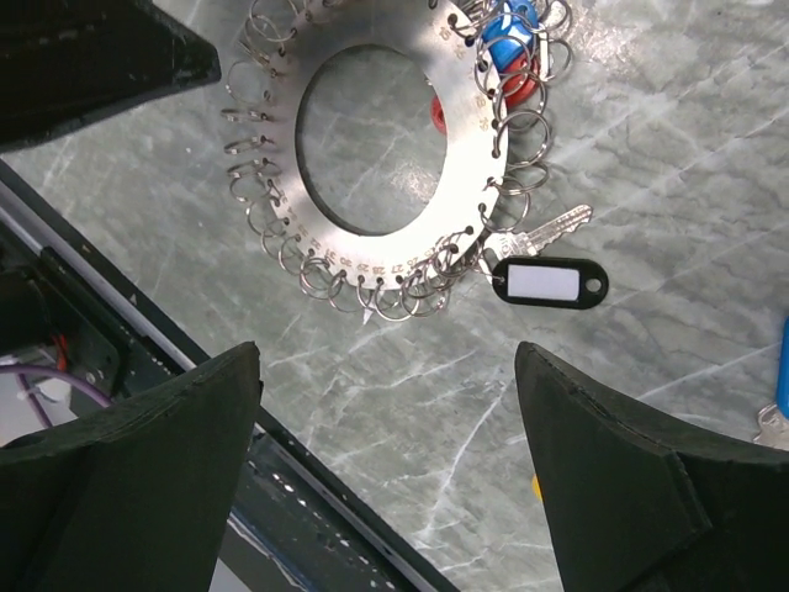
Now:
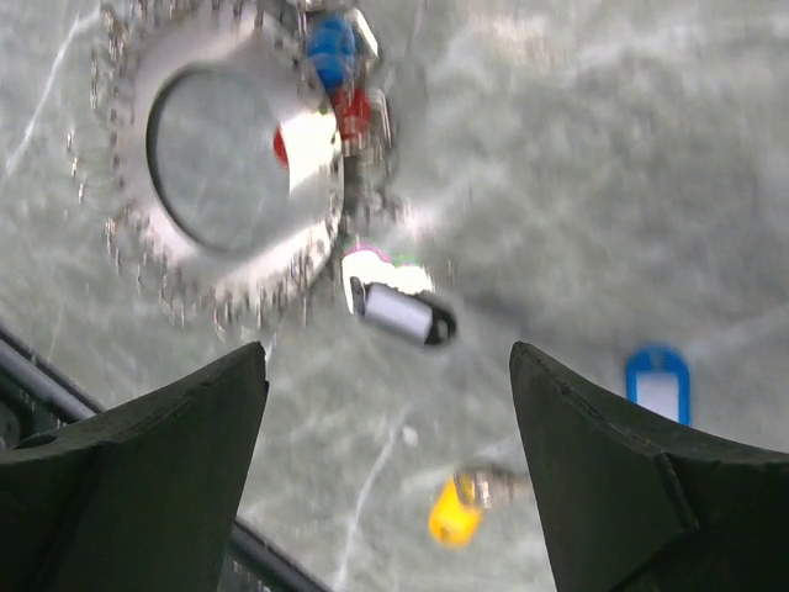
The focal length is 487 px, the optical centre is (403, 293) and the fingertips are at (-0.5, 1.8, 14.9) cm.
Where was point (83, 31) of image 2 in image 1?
out of view
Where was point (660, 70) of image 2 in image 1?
out of view
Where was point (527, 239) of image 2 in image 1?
[685, 183]
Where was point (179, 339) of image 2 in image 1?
[289, 281]
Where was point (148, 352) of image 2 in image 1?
[254, 292]
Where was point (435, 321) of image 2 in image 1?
[583, 282]
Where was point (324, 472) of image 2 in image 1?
[424, 424]
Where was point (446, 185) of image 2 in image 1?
[602, 126]
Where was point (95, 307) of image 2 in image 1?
[206, 246]
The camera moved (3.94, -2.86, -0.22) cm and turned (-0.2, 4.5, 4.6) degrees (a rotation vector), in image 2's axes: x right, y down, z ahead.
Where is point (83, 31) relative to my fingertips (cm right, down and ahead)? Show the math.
In image 1: out of view, so can't triangulate
Estimated depth ≈ 23.6 cm
Right of the camera ≈ -15.8 cm
Down from the camera ≈ -12.9 cm
From the fingertips = (right, down, depth) - fingertips = (-15.8, -12.9, 23.6) - (-0.5, 1.8, 14.9) = (-15.3, -14.7, 8.7) cm
Between the fingers? no
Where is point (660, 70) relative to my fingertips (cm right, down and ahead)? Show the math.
In image 1: out of view, so can't triangulate
Estimated depth ≈ 15.9 cm
Right of the camera ≈ 8.5 cm
Down from the camera ≈ -7.4 cm
From the fingertips = (right, down, depth) - fingertips = (8.5, -7.4, 15.9) - (-0.5, 1.8, 14.9) = (9.0, -9.2, 1.0) cm
Between the fingers? no
